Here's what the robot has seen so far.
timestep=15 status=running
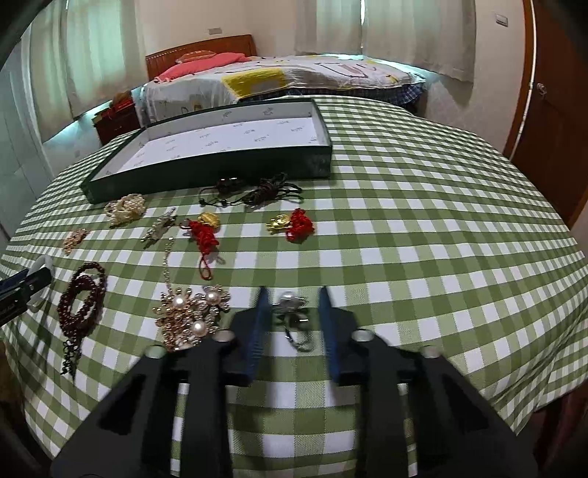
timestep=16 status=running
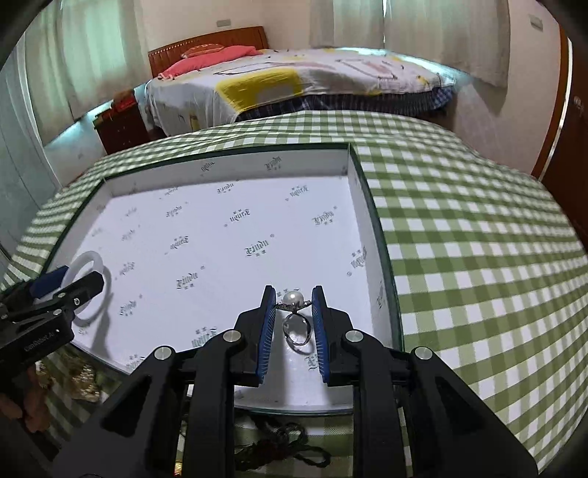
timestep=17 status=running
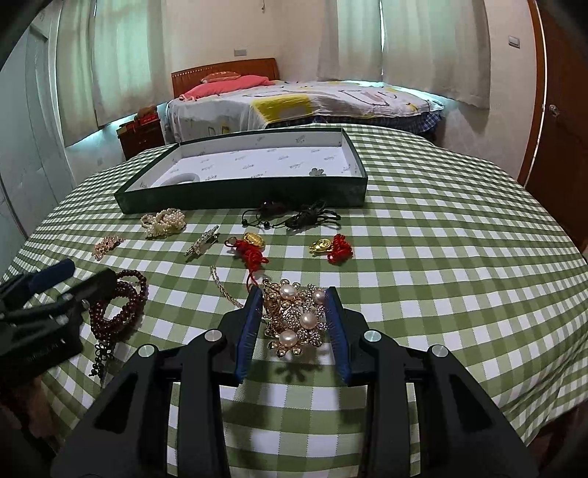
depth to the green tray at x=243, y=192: 234 mm.
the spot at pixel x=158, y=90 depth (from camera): 1735 mm.
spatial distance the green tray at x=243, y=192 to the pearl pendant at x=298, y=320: 157 mm.
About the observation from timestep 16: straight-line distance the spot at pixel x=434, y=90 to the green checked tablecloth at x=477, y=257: 1261 mm.
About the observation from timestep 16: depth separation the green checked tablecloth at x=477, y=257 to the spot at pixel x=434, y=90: 725 mm.
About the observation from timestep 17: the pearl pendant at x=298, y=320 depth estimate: 122 mm.
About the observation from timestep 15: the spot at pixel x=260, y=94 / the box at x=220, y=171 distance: 570 mm.
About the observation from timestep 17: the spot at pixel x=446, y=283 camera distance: 152 mm.
